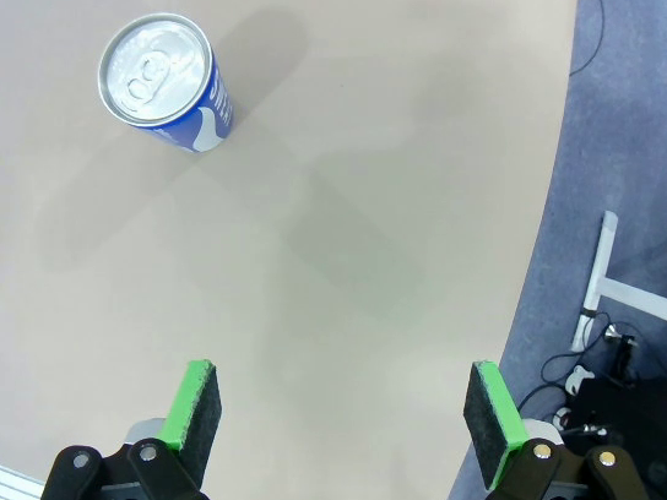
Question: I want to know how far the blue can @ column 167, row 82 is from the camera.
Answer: around 17.9 centimeters

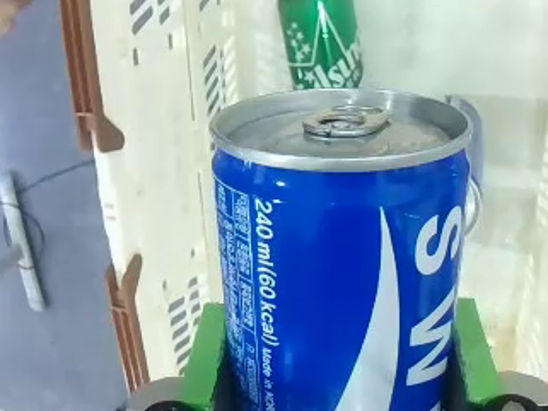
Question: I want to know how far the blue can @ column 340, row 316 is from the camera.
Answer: around 10.9 centimeters

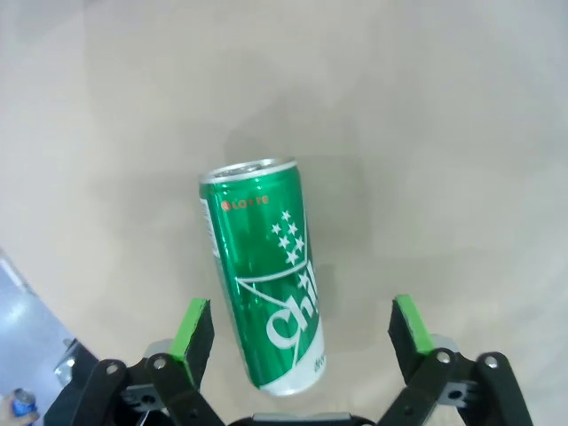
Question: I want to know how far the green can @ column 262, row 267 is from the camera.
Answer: around 15.0 centimeters

